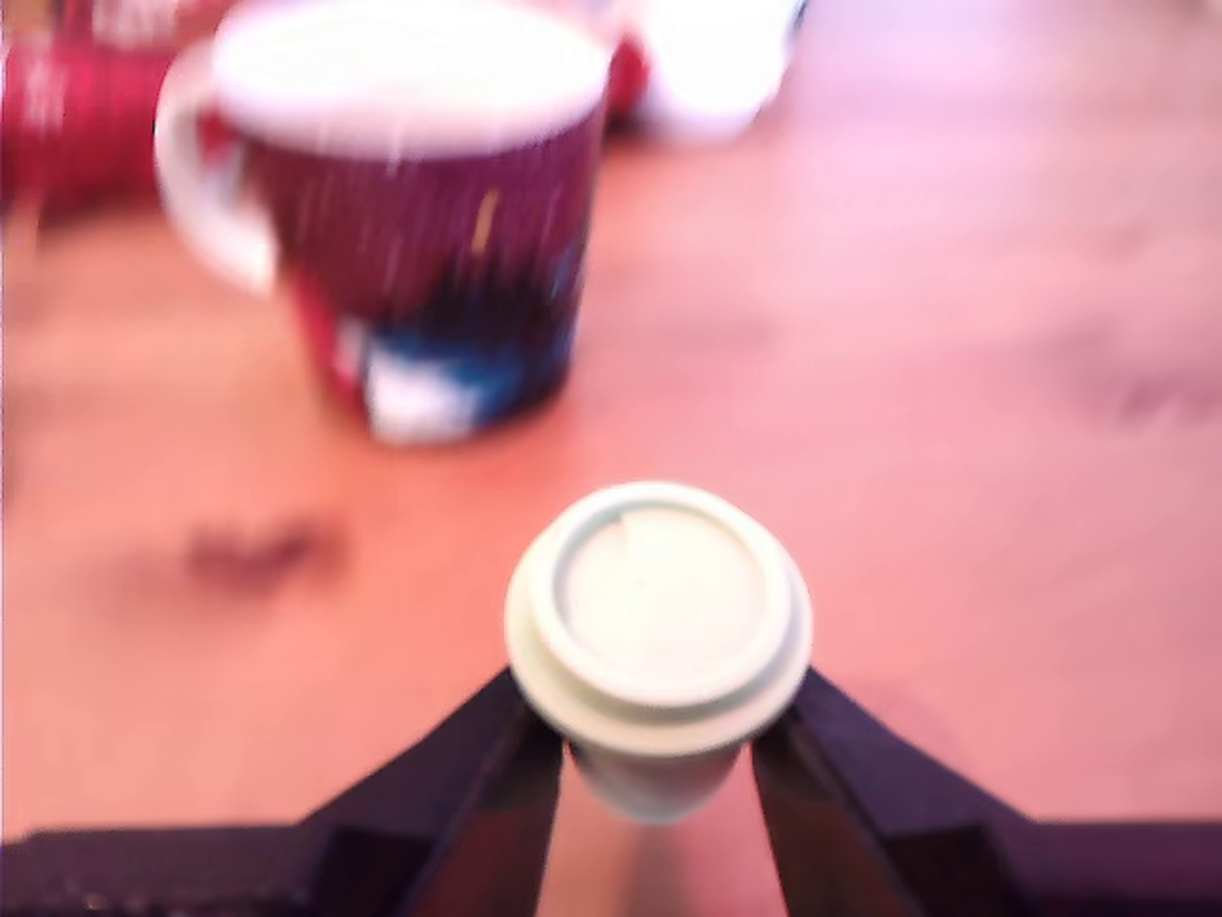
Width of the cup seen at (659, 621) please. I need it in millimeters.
34 mm.
